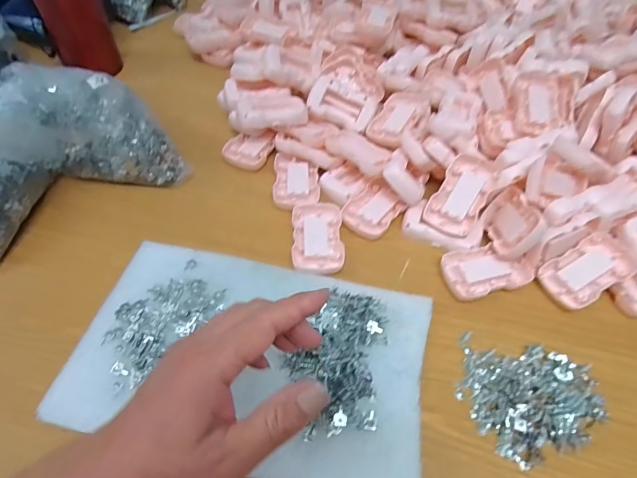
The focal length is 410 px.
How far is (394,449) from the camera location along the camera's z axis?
326mm

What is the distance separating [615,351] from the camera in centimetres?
40.0

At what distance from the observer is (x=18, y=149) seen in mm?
454

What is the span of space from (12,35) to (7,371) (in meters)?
0.52

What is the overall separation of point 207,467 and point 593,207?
0.46 metres

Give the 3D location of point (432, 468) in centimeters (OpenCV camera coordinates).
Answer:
(9.1, 18.5, 33.3)

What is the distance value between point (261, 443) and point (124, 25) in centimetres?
80.5

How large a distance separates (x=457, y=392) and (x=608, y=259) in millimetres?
223

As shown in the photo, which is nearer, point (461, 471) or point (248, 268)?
point (461, 471)

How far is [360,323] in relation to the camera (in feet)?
1.24

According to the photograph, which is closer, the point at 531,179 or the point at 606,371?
the point at 606,371

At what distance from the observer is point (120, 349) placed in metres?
0.37

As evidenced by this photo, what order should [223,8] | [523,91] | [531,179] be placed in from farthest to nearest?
[223,8], [523,91], [531,179]

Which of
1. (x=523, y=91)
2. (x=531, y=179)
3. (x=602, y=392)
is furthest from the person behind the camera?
(x=523, y=91)

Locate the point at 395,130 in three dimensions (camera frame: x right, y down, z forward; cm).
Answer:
(9.6, -13.6, 52.0)

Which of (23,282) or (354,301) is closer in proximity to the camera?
(354,301)

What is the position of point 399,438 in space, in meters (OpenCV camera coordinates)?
(0.065, 0.160, 0.331)

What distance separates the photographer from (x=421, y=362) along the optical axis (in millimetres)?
371

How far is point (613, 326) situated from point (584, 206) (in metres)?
0.13

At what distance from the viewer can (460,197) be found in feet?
1.49

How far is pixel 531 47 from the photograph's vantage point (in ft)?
1.88

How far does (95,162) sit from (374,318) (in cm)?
37.5

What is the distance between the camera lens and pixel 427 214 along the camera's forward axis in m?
0.47
